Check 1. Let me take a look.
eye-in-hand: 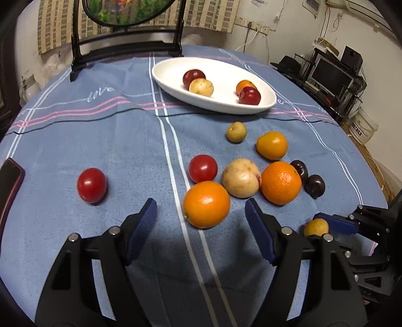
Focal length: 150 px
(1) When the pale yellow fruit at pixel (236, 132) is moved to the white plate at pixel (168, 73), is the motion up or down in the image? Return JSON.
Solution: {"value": "up"}
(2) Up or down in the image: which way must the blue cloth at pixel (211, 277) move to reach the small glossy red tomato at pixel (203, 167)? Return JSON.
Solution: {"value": "up"}
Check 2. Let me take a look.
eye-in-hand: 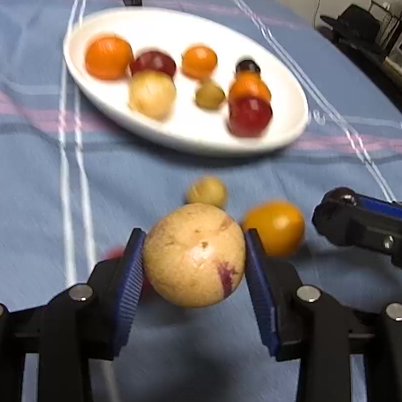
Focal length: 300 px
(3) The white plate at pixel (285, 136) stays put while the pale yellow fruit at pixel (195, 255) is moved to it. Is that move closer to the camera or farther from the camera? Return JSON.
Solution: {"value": "farther"}
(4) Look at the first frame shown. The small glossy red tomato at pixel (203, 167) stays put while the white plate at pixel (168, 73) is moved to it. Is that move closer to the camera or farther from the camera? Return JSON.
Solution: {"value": "closer"}
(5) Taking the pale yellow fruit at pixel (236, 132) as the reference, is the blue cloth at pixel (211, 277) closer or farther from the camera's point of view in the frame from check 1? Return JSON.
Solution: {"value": "closer"}
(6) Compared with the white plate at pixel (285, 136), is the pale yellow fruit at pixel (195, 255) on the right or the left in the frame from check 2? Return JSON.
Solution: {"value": "left"}
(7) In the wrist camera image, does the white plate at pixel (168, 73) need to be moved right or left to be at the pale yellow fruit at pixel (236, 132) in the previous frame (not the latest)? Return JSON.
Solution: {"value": "right"}
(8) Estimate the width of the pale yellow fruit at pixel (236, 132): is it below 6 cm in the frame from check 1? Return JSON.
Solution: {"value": true}
